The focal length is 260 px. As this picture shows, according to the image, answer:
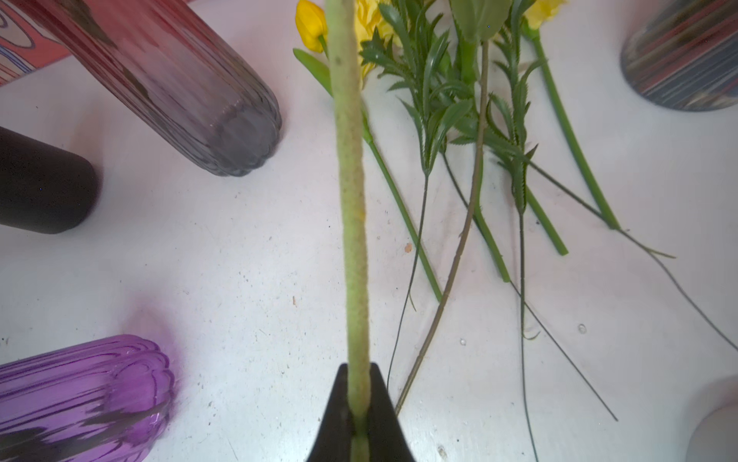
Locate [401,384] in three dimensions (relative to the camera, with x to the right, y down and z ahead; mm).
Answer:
(34, 110, 198)

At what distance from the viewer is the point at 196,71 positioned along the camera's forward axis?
0.192 m

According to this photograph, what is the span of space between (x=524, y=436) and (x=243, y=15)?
50.3 centimetres

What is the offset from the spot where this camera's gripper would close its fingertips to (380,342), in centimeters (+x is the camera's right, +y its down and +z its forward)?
(1.9, 3.4, 11.3)

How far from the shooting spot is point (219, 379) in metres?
0.236

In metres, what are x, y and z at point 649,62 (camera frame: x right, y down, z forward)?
(0.209, -0.111, 0.184)

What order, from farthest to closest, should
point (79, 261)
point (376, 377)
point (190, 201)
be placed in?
point (79, 261) → point (190, 201) → point (376, 377)

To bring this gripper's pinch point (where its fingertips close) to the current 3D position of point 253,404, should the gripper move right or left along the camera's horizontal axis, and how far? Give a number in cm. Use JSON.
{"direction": "left", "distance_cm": 8.9}

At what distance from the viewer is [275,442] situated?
211 mm

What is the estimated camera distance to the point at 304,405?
0.212 metres

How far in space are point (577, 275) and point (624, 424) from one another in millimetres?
86

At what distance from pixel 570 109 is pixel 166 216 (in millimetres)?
409

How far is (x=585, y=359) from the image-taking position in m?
0.173

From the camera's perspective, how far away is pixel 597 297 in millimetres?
179

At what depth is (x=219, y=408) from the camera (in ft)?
0.753

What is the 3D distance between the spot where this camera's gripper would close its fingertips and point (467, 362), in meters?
0.131

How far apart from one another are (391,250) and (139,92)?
21.6 cm

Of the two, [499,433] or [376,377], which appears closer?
[376,377]

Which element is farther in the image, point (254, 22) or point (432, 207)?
point (254, 22)

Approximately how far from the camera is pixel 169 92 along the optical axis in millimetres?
189

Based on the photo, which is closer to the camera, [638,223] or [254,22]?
[638,223]

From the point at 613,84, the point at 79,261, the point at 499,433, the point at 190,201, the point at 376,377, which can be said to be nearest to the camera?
the point at 376,377

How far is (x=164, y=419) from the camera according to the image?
231 millimetres

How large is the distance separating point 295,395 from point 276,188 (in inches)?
7.04

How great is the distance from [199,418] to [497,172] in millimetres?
328

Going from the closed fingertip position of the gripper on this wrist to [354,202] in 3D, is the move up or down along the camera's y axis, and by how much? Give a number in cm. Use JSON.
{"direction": "up", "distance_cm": 5.8}

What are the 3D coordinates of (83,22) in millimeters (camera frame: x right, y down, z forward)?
(-155, -110, 146)
